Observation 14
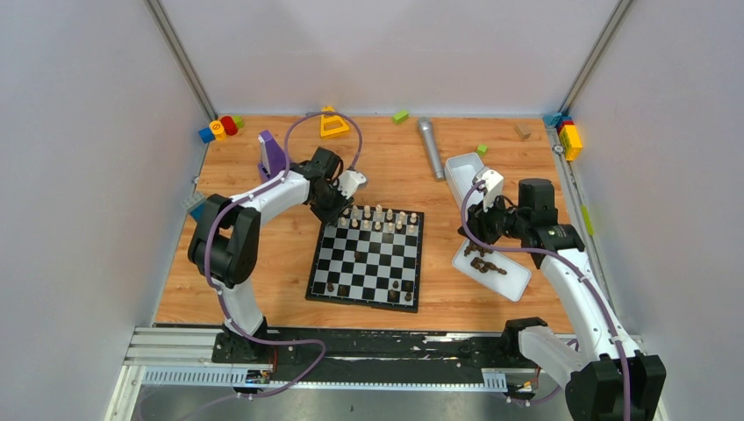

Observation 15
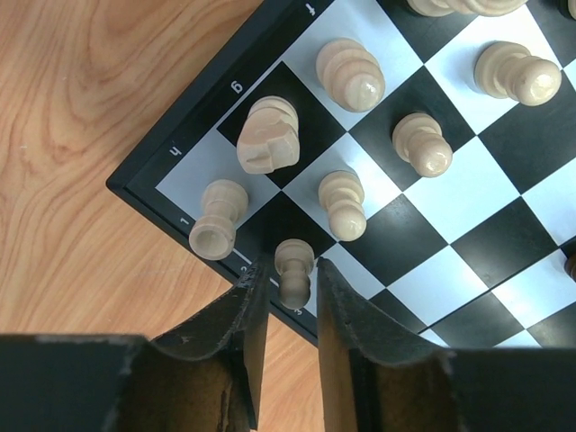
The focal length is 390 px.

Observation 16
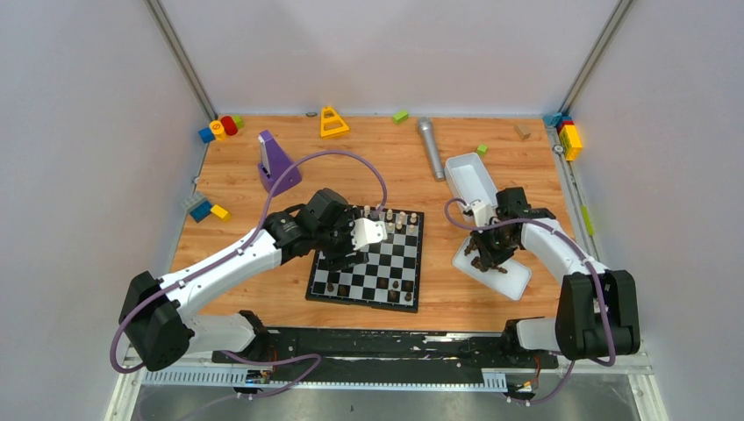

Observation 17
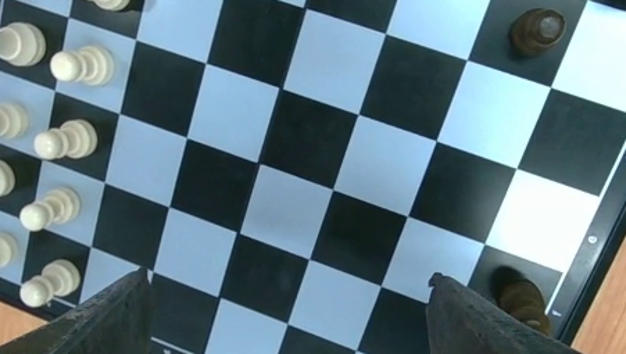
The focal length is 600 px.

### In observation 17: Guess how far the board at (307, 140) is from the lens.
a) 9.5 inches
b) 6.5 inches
a

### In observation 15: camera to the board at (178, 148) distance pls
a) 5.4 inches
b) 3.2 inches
a

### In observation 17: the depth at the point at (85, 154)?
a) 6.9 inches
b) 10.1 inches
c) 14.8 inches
b

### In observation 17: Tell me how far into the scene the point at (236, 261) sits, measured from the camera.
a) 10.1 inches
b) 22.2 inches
a

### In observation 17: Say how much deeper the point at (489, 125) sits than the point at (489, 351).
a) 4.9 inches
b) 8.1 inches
a

